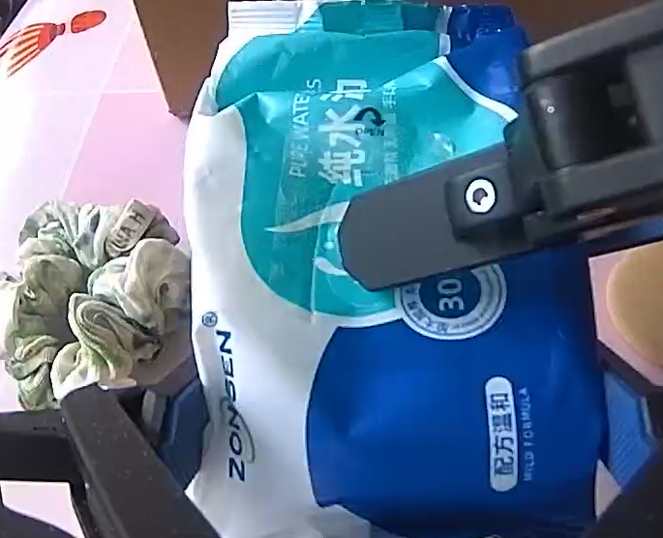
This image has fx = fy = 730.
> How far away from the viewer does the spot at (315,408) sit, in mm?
That's 111 mm.
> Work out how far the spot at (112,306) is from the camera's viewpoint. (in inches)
The spot at (112,306) sits about 9.0 in away.
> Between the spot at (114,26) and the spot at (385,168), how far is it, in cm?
31.2 cm
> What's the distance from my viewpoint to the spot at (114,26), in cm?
Maybe 37.7 cm.
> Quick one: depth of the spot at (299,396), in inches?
Looks like 4.4 in.
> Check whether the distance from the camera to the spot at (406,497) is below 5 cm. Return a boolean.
False
